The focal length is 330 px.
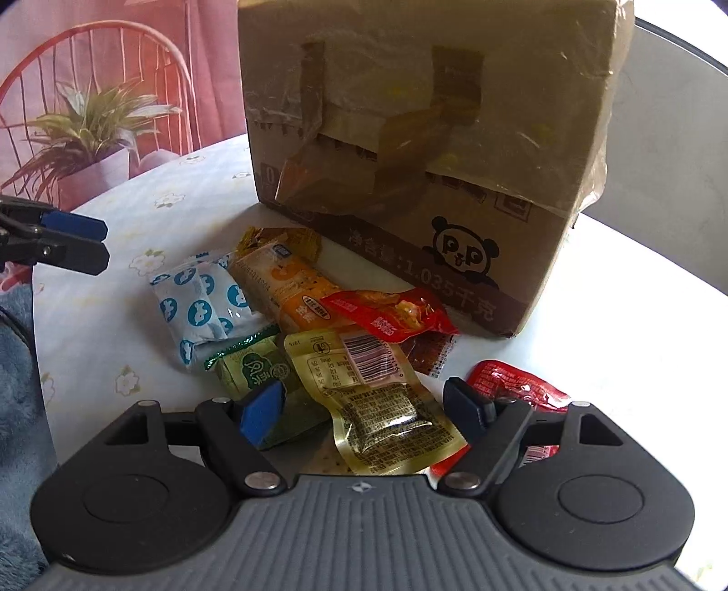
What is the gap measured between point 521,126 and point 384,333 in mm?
122

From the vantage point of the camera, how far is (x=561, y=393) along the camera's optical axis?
167mm

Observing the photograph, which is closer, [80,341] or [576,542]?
[576,542]

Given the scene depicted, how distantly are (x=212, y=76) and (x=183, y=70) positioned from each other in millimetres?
64

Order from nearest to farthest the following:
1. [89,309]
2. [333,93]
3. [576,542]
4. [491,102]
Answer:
[576,542], [491,102], [333,93], [89,309]

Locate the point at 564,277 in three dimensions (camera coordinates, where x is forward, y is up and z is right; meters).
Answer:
(0.263, 0.021, 0.179)

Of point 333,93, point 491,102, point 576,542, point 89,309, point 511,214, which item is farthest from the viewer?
point 89,309

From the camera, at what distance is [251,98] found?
0.26m

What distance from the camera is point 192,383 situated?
0.19 meters

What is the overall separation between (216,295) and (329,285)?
7.0 centimetres

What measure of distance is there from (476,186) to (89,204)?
546 mm

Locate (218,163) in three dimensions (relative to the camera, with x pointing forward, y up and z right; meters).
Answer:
(0.450, 0.206, -0.216)

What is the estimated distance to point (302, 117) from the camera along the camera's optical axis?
225mm

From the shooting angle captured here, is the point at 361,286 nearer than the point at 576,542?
No

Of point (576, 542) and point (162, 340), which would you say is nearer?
point (576, 542)

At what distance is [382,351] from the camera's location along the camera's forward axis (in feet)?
0.55

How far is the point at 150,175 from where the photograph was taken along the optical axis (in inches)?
17.45

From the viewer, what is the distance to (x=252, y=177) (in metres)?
0.40

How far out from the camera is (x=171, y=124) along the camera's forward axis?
48.4 centimetres

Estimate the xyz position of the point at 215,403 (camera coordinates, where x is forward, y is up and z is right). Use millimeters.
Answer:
(88, -29, -42)

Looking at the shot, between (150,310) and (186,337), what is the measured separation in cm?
7.8

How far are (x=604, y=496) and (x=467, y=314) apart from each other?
7.28 inches

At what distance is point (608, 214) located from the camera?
1164mm
